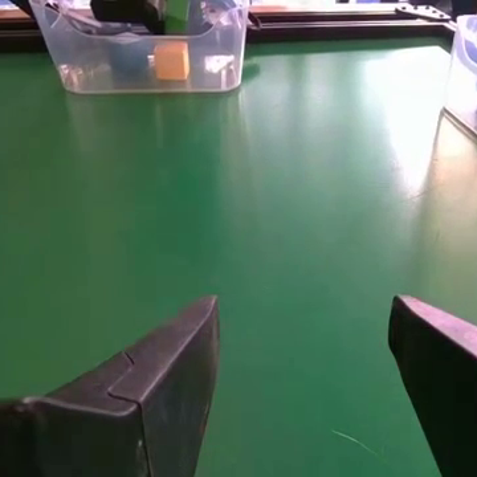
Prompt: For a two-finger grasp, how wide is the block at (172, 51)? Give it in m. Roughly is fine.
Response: 0.03 meters.

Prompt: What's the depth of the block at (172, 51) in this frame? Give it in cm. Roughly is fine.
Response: 42 centimeters.

